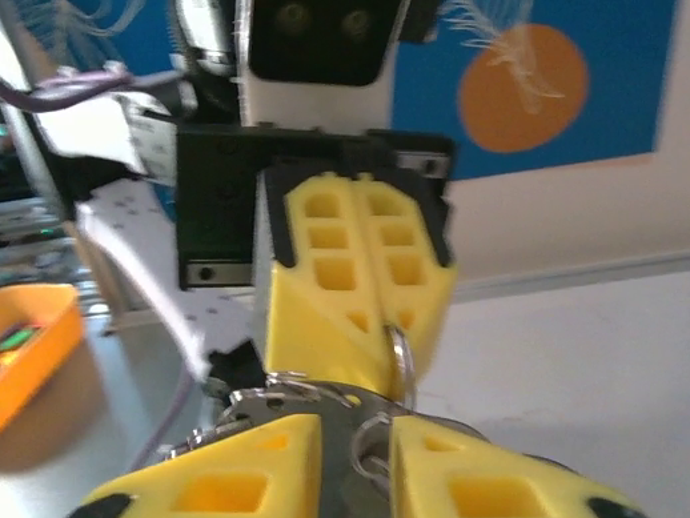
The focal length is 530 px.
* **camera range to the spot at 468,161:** 27.7in
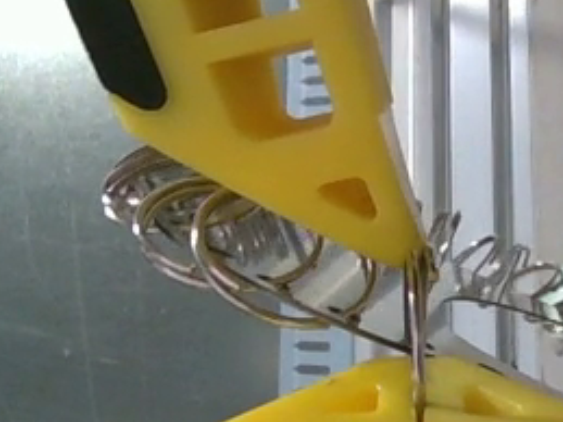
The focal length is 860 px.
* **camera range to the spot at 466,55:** 15.6in
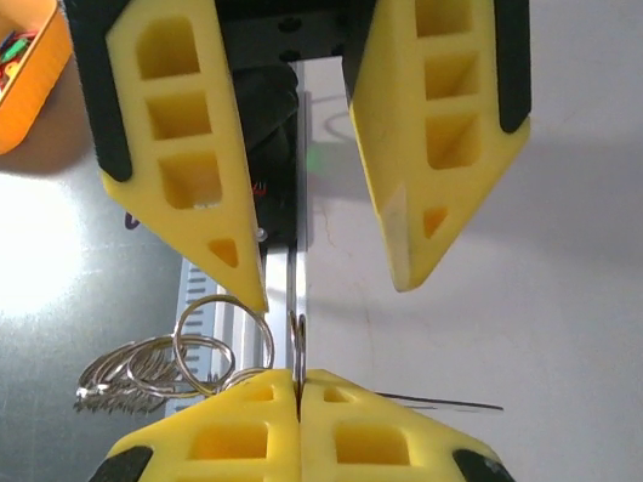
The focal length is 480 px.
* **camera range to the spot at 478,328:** 16.1in
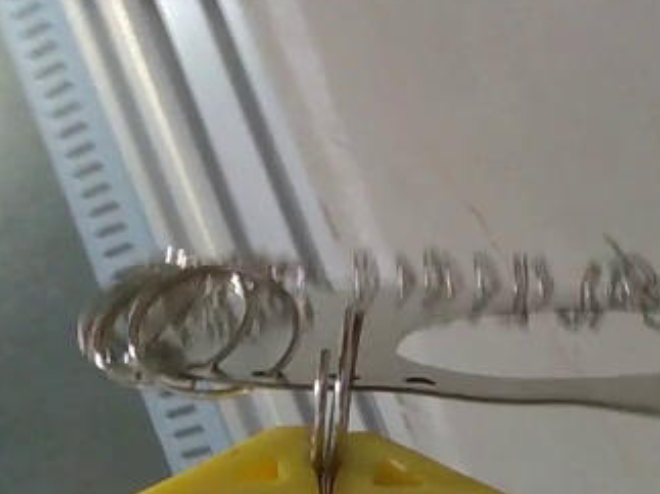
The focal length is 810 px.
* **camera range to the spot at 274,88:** 14.4in
